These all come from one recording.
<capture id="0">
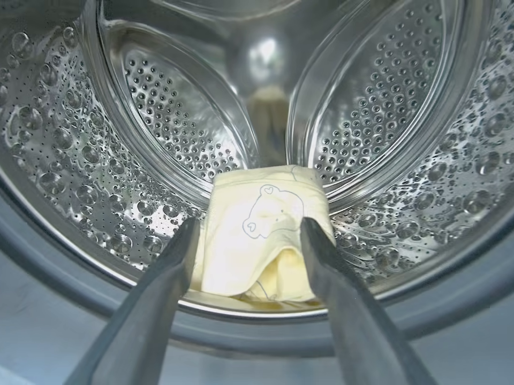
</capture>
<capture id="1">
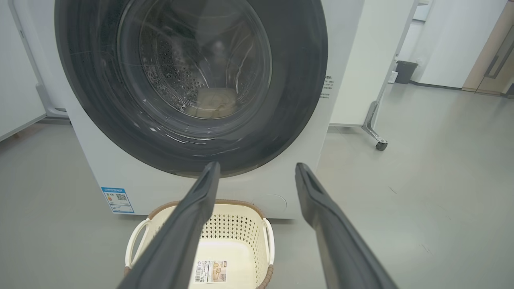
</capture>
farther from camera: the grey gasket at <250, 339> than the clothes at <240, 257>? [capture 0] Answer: no
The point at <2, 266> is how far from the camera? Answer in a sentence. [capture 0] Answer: Its depth is about 13.0 cm.
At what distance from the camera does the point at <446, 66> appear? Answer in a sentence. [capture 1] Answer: The camera is 288.8 cm from the point at <446, 66>.
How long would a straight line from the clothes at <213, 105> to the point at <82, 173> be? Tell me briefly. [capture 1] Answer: 68.6 cm or so.
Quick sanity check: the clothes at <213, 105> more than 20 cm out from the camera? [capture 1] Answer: yes
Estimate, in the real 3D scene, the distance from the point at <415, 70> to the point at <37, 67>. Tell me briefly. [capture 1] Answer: About 430.0 cm apart.
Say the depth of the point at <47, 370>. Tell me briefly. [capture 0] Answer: Roughly 12.6 cm from the viewpoint.
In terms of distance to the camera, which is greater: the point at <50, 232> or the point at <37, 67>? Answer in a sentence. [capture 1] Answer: The point at <37, 67> is further away.
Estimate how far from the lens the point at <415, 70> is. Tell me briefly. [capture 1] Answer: Depth: 306.1 cm.
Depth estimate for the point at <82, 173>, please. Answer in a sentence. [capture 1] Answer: I'd estimate 77.2 cm.
